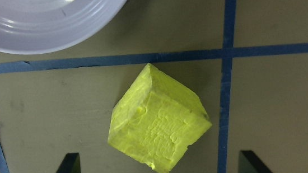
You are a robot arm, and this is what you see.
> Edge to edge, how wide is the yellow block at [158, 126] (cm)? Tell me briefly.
That'd be about 7.6 centimeters.
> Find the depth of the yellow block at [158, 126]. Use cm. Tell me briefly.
Approximately 20.1 centimeters.
